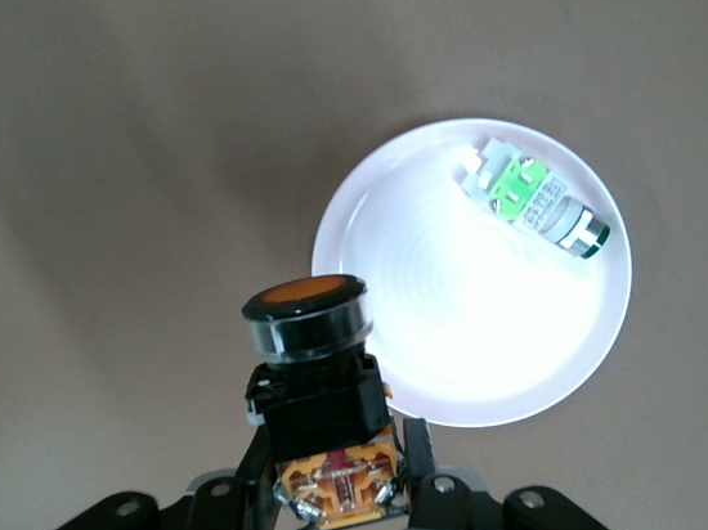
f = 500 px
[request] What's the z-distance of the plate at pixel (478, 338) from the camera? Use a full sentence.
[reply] The depth at the plate at pixel (478, 338) is 30.9 centimetres.
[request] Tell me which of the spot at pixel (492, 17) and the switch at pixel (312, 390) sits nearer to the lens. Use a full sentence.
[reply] Between the spot at pixel (492, 17) and the switch at pixel (312, 390), the one that comes first in depth is the switch at pixel (312, 390).
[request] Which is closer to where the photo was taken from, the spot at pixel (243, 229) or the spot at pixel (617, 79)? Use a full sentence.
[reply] In the comparison between the spot at pixel (243, 229) and the spot at pixel (617, 79), the closer to the camera is the spot at pixel (617, 79).
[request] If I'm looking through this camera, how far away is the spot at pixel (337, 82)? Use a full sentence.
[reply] The picture puts the spot at pixel (337, 82) at a depth of 29.7 centimetres.
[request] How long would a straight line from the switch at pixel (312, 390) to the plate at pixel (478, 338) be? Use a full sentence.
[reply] Going straight from the switch at pixel (312, 390) to the plate at pixel (478, 338) covers 20.0 centimetres.
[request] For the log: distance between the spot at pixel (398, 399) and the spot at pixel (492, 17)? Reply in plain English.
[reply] Straight-line distance, the spot at pixel (398, 399) to the spot at pixel (492, 17): 23.4 centimetres.
